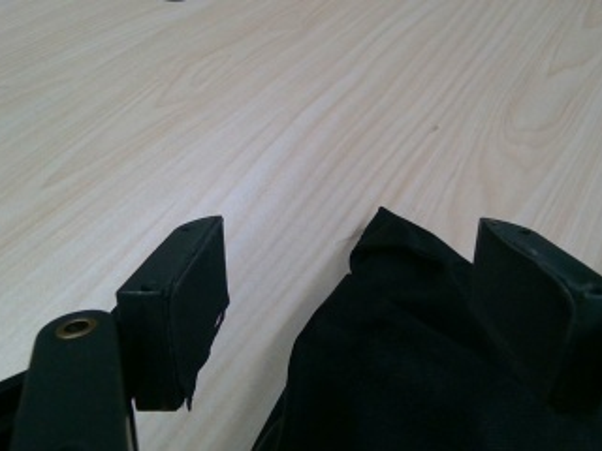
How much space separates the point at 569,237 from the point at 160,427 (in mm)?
214

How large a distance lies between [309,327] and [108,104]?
0.555 feet

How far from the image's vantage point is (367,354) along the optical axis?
0.550 feet

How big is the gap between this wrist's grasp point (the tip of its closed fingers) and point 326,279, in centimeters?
7.4

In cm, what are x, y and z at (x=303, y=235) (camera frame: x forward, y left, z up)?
(19.8, -0.2, -0.5)

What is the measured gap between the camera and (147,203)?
20.1 cm

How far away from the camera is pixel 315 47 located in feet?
0.903

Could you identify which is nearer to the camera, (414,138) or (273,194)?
(273,194)

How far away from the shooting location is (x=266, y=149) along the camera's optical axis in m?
0.225

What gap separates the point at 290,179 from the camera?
21.6 cm

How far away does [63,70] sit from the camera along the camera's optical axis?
0.243 metres

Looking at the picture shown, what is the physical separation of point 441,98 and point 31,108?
24.1cm

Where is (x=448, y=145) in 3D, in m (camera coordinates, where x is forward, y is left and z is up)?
(0.239, -0.088, 0.047)

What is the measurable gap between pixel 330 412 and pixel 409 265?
0.074 meters

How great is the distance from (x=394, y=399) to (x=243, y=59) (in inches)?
8.52

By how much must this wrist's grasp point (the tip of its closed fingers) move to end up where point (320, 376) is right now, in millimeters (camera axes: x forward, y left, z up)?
(49, 5, -53)

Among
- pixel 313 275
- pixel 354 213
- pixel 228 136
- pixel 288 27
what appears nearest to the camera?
pixel 313 275

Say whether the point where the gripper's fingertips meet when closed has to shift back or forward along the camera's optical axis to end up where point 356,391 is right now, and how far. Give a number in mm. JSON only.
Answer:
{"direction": "forward", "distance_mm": 47}

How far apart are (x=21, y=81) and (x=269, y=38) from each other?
15.1 centimetres

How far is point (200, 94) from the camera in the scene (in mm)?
242

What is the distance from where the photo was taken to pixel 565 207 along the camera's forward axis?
0.221m

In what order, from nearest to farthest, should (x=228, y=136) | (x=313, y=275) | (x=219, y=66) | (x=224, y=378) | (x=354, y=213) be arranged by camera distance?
(x=224, y=378) < (x=313, y=275) < (x=354, y=213) < (x=228, y=136) < (x=219, y=66)

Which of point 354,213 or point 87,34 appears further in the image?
point 87,34

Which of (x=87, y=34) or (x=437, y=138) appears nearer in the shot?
(x=437, y=138)

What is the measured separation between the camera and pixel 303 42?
0.909ft

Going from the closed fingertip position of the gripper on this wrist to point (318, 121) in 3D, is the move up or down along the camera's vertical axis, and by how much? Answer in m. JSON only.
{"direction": "up", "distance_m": 0.069}

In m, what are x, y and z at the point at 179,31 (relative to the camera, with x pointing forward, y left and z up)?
(0.272, 0.080, 0.129)
